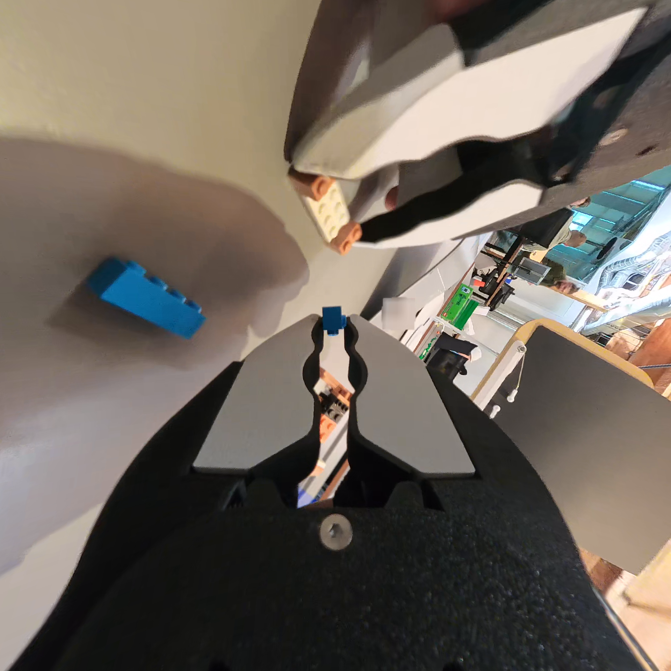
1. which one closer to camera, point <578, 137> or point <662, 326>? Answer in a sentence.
The closer one is point <578, 137>.
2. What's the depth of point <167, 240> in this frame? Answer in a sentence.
It's roughly 8.6 cm from the lens.
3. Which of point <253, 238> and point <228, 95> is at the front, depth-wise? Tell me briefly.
Point <228, 95>, I think.
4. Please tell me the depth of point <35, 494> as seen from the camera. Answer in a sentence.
It's 9.6 cm away.
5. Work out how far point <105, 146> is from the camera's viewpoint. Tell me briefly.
6.4 cm, roughly.
